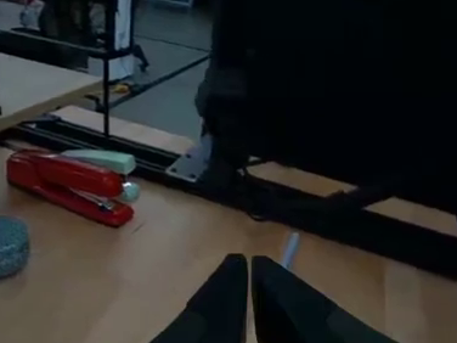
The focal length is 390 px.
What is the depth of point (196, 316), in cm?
6.9
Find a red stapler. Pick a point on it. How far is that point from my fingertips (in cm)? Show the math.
Where the fingertips would meet: pixel (247, 272), depth ≈ 11.0 cm
Red stapler: pixel (82, 186), depth ≈ 49.3 cm
Forward = object depth - fingertip depth = 49.3 - 11.0 = 38.3 cm
Right of the fingertips ≈ -17.1 cm
Down from the fingertips ≈ -4.0 cm
Total distance = sqrt(forward^2 + right^2 + down^2) = sqrt(38.3^2 + (-17.1)^2 + (-4.0)^2) = 42.1 cm
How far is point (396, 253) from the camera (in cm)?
51.0
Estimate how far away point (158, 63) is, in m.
3.817
